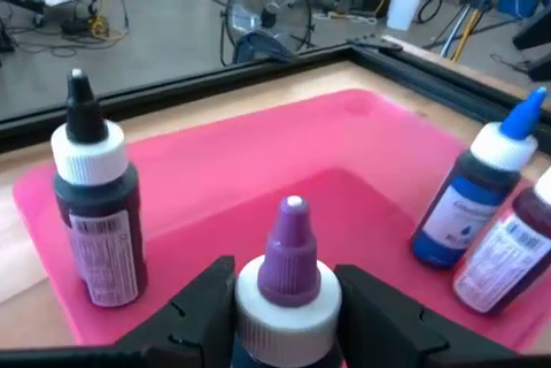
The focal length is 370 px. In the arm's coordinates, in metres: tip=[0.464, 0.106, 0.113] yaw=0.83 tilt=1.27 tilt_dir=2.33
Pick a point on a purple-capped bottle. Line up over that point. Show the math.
Purple-capped bottle: pixel (286, 311)
Where the gripper would land: below the image
Gap right in the image ≈ -0.005 m
Gap up in the image ≈ -0.021 m (as if seen from straight overhead; perspective puts the point's pixel above the landing spot)
Image right, in the arm's axes = (cos(yaw), sin(yaw)) = (cos(0.83), sin(0.83)) = (0.675, 0.738)
Image up, in the arm's axes = (-sin(yaw), cos(yaw)) = (-0.738, 0.675)
Move = gap right × image right + gap up × image up = -0.005 × (0.675, 0.738) + (-0.021) × (-0.738, 0.675) = (0.012, -0.018) m
New position = tip + move = (0.464, 0.106) + (0.012, -0.018) = (0.476, 0.088) m
Distance to move = √(0.012² + (-0.018)²) = 0.022 m
Lined up to begin with (within 0.02 m)? 0.022 ≥ 0.02, so no
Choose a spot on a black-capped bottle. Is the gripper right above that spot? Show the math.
Black-capped bottle: pixel (98, 207)
Where the gripper would land: below the image
Gap right in the image ≈ -0.071 m
Gap up in the image ≈ 0.044 m
Image right, in the arm's axes = (cos(yaw), sin(yaw)) = (cos(0.83), sin(0.83)) = (0.675, 0.738)
Image up, in the arm's axes = (-sin(yaw), cos(yaw)) = (-0.738, 0.675)
Move = gap right × image right + gap up × image up = -0.071 × (0.675, 0.738) + 0.044 × (-0.738, 0.675) = (-0.080, -0.023) m
New position = tip + move = (0.464, 0.106) + (-0.080, -0.023) = (0.384, 0.083) m
Distance to move = √((-0.080)² + (-0.023)²) = 0.083 m
Lined up (within 0.02 m)? 0.083 ≥ 0.02, so no
